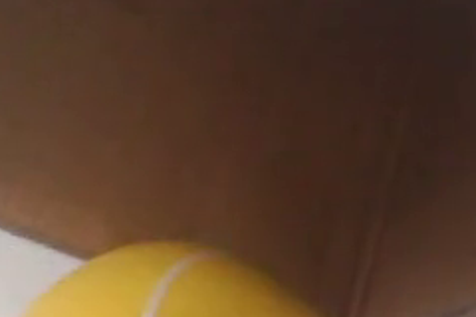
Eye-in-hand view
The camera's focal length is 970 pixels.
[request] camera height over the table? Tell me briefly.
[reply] The camera is 0.184 m above the table.
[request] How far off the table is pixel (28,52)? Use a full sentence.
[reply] Relative to the table, the height of pixel (28,52) is 0.000 m.
